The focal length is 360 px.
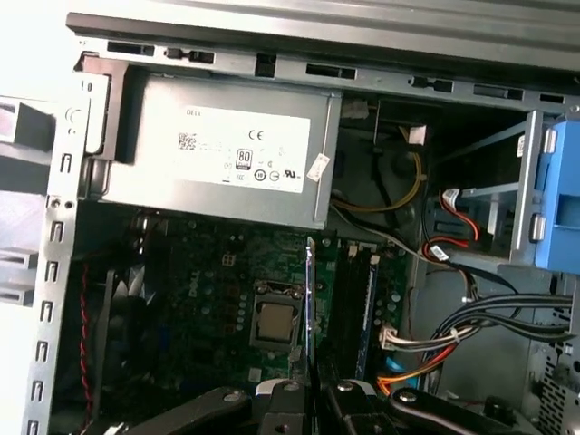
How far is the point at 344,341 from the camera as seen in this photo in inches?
13.40

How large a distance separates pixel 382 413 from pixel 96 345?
17.8 centimetres

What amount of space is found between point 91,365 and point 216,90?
0.176 meters

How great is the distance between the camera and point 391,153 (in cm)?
35.4

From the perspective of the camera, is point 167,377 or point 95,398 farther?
point 167,377

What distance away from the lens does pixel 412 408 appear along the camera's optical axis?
0.102 metres

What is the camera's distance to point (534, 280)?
299 mm

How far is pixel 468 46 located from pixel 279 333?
0.896 ft

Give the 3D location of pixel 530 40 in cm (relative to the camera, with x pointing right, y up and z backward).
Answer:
(12.6, 9.5, -18.5)

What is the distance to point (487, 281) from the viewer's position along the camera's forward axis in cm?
29.7

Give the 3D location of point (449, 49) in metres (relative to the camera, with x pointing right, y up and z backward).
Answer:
(0.084, 0.090, -0.186)

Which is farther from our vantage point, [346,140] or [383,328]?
[346,140]

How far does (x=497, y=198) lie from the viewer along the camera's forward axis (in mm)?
261

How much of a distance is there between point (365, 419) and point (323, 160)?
0.461ft

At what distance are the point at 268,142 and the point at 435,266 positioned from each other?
0.235 metres

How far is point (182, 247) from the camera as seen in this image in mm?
350

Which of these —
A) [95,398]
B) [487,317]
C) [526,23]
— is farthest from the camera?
[487,317]

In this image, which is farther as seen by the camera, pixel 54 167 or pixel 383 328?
pixel 383 328

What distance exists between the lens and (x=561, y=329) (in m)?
0.239

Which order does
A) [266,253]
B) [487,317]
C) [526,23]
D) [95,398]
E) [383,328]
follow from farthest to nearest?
[266,253] → [383,328] → [487,317] → [95,398] → [526,23]

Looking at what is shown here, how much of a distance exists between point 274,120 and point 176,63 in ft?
0.203

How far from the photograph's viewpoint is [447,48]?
0.610 ft

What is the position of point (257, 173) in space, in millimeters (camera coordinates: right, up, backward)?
(-18, 28, -206)
